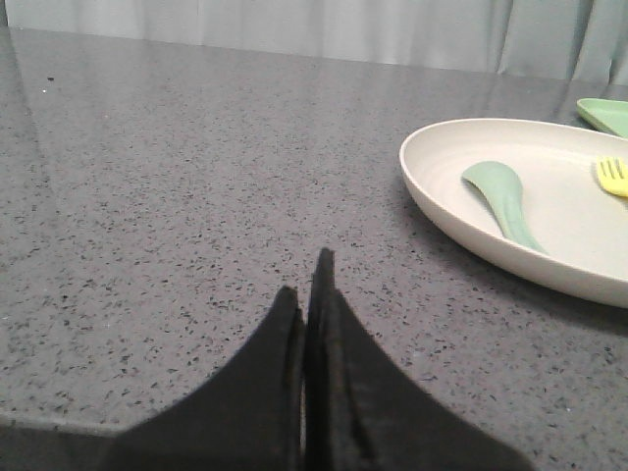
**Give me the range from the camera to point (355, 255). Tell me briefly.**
Roughly 26.4 cm.

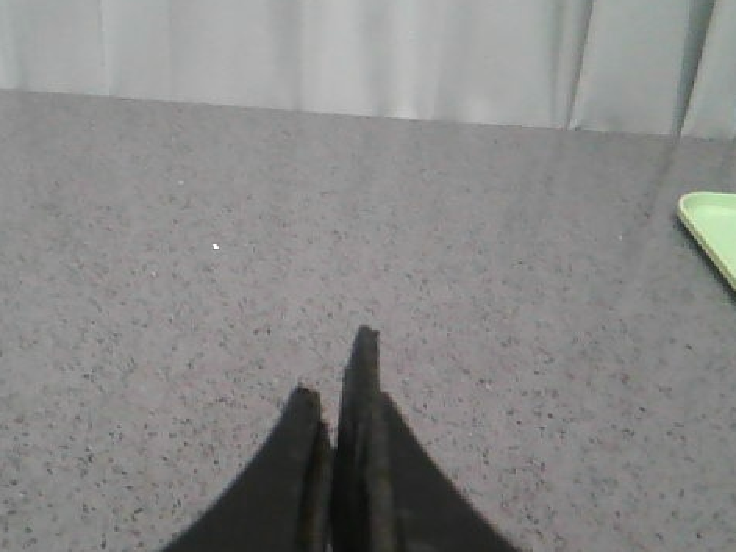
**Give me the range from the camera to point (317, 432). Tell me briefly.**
Roughly 11.0 cm.

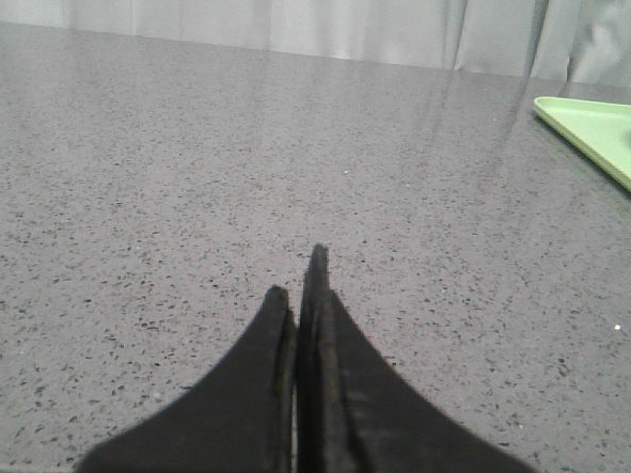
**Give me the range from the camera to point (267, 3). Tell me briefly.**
Roughly 69.1 cm.

